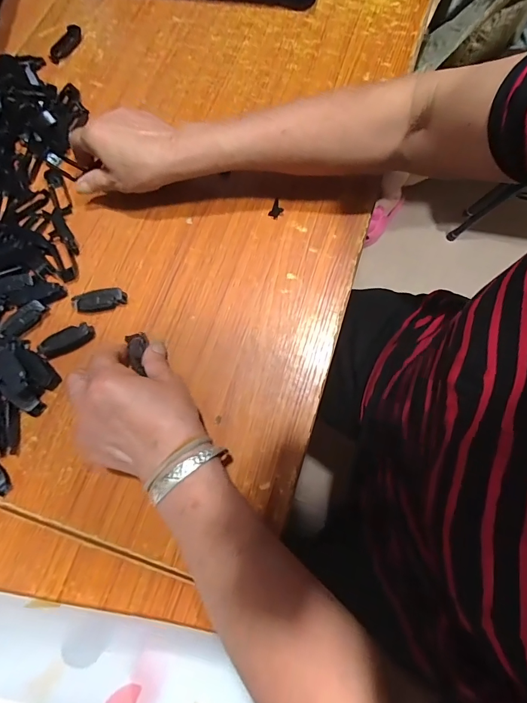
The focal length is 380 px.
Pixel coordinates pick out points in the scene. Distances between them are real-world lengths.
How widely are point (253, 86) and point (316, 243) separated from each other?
230 mm

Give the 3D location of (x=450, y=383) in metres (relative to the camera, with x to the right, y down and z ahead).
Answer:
(0.140, 0.021, 0.274)

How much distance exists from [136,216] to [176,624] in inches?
14.85

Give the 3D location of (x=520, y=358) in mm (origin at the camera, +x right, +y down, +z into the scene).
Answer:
(163, 3, 227)

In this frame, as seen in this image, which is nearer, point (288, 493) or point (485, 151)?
point (485, 151)

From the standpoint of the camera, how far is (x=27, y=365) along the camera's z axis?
0.378 meters

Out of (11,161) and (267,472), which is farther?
(11,161)

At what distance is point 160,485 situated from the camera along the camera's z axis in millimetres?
293

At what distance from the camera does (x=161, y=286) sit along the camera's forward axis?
0.397 meters

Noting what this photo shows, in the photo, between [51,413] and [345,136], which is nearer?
[345,136]

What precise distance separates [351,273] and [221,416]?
0.632 ft

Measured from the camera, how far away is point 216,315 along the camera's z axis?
0.388m

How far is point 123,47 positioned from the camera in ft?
1.493

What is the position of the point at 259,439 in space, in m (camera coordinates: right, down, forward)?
(0.000, 0.075, 0.363)

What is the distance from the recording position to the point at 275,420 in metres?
0.366

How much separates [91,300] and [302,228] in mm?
228

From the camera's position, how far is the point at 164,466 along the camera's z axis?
0.961 ft

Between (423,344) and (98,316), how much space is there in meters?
0.344

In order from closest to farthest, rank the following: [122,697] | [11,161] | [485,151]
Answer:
[485,151] → [122,697] → [11,161]

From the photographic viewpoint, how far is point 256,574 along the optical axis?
276 millimetres

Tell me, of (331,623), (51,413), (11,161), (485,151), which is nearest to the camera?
(485,151)

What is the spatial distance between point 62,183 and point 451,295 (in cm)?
49.7

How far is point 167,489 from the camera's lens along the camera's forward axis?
0.952 ft
